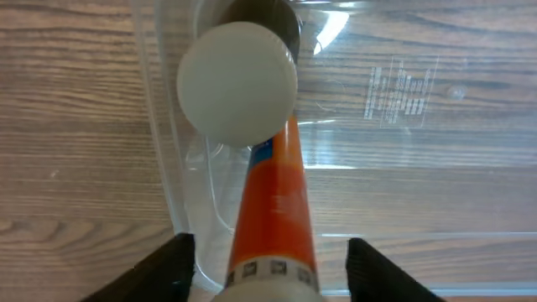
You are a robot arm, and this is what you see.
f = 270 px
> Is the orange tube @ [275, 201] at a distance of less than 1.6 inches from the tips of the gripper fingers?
Yes
